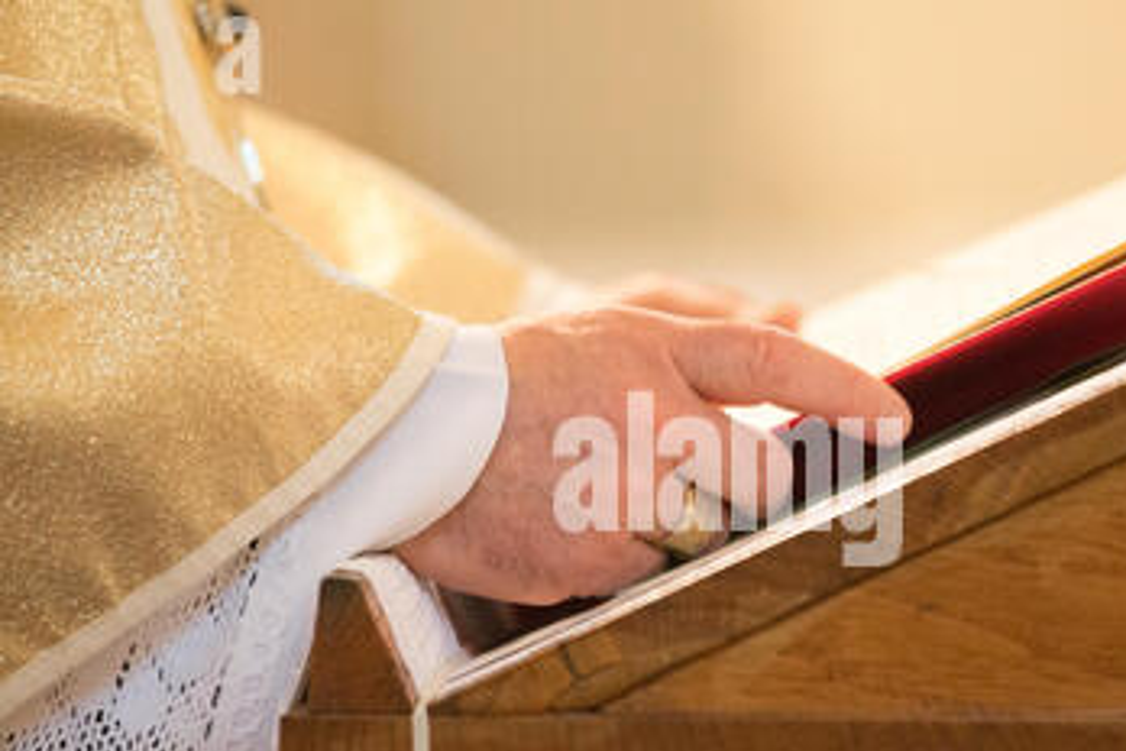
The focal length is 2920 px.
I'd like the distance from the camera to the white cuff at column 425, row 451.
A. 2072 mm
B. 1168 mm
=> B
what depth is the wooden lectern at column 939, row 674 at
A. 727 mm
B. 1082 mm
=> B
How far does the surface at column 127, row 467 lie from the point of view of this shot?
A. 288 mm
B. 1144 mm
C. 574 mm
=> B
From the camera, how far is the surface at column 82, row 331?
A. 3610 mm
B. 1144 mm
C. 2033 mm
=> B
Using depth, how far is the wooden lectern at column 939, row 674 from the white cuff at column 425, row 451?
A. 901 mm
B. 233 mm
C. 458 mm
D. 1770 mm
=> B
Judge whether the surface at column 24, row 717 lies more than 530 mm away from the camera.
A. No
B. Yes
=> B
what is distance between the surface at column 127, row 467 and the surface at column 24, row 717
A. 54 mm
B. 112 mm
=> B
